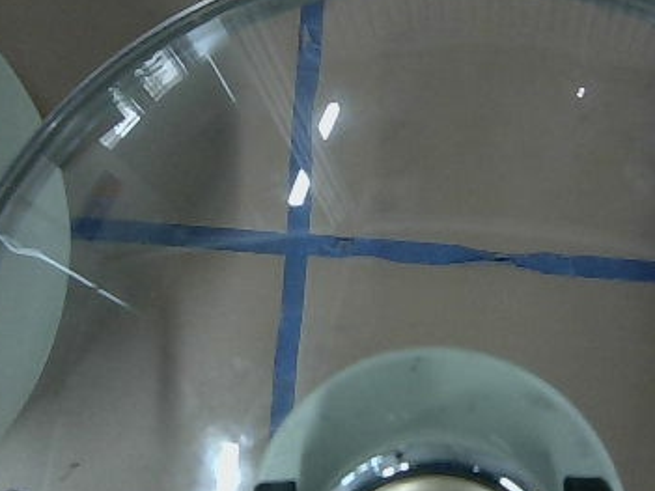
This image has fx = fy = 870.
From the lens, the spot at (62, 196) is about 21.9 cm away.
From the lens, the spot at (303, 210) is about 38.5 cm away.
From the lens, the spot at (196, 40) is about 20.6 cm away.
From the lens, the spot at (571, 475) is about 14.9 cm away.
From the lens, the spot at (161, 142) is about 36.1 cm away.
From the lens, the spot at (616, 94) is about 36.0 cm away.
